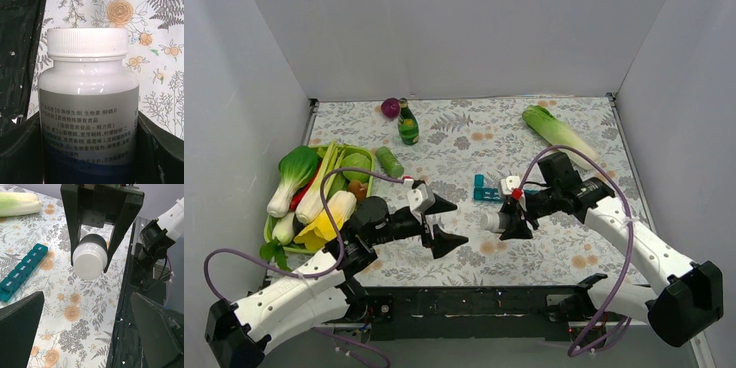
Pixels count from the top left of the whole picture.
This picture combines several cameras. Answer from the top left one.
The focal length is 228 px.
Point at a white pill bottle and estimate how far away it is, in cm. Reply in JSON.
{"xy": [88, 93], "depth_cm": 9.2}
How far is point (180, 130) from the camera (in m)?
0.300
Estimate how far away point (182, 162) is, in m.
0.064
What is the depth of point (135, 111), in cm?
10.6
